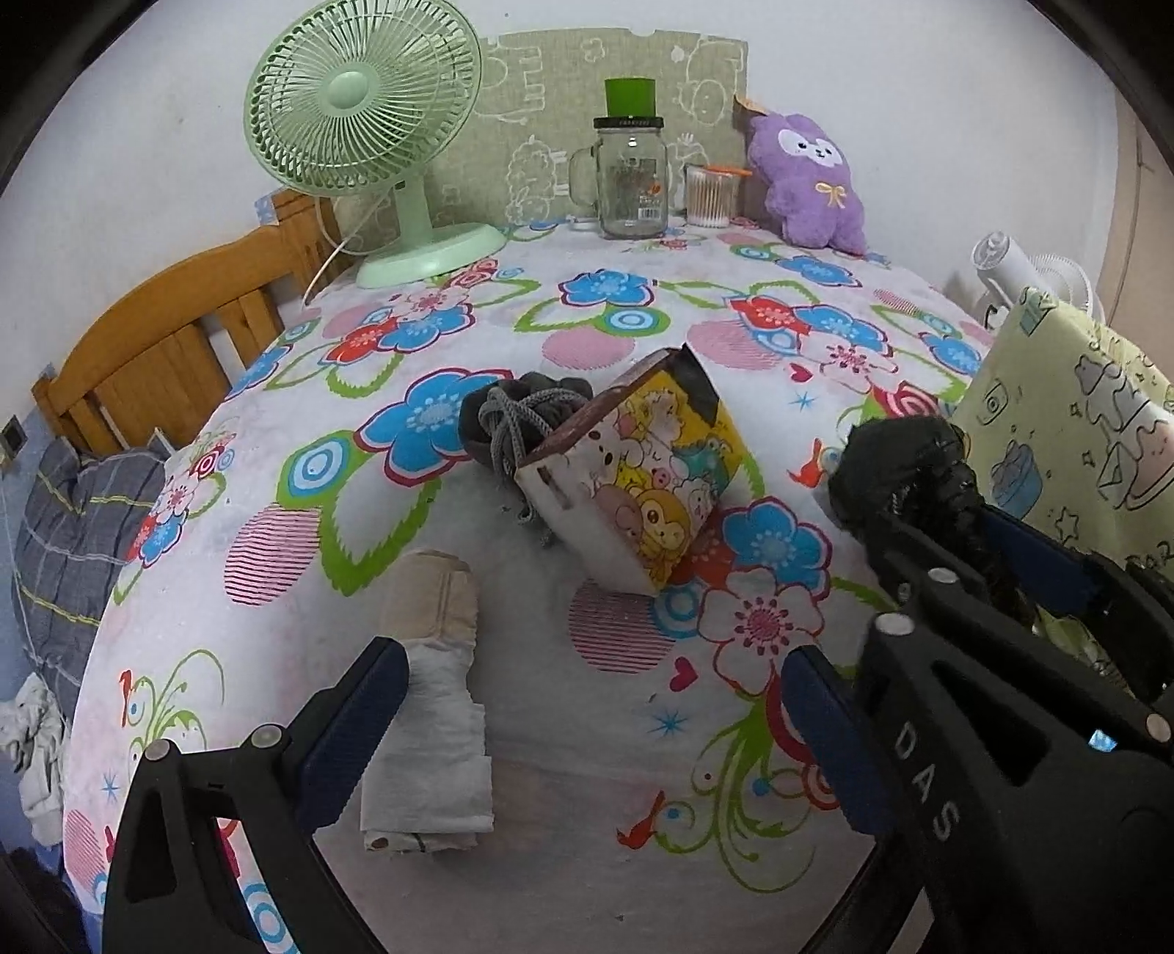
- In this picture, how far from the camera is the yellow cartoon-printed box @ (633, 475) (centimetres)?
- Approx. 12.6 cm.
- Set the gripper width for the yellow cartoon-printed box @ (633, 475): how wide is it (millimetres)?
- Approx. 51 mm.
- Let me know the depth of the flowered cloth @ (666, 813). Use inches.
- Approx. 3.9 in.
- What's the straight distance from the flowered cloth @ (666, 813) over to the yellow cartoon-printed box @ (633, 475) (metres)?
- Approx. 0.093 m.
